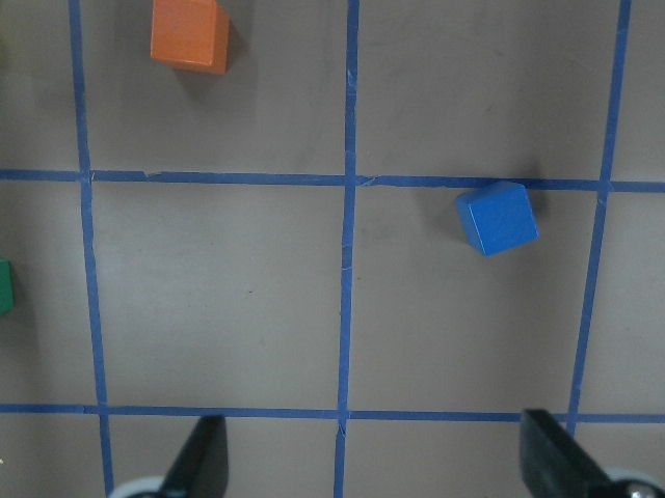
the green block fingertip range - 444 mm.
